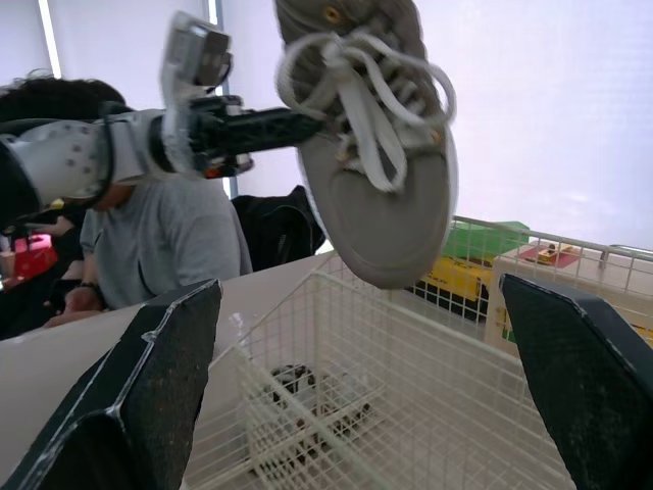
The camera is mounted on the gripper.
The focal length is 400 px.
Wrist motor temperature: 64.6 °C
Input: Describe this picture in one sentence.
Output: A robot arm holds a grey lace-up shoe above a white wire basket on a table, while a person in a grey shirt sits in the background.
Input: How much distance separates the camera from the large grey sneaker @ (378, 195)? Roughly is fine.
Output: Looks like 0.21 m.
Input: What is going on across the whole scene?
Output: A robot arm is holding a grey shoe with pale laces over a white wire basket, seen from between two dark gripper fingers. Behind the table on the left, a person in a grey shirt is seated. On the right are more wire mesh and some colourful items, with bright pale window coverings behind.
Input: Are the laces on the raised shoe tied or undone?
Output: The laces are tied in a bow.
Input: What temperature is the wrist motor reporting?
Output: 64.6 °C
